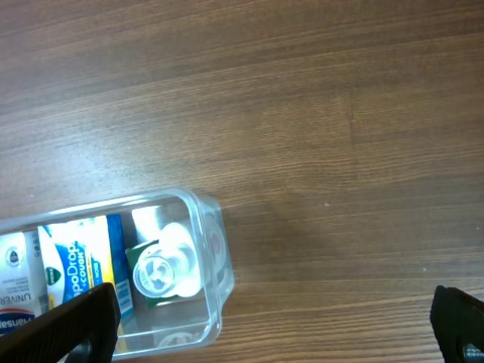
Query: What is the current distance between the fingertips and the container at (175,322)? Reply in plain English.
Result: Measured at the fingertips, my distance to the container at (175,322) is 32.1 cm.
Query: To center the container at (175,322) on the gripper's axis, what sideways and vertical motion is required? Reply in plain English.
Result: The alignment correction needed for the container at (175,322) in the gripper's frame is 12.2 cm to the left and 22.5 cm down.
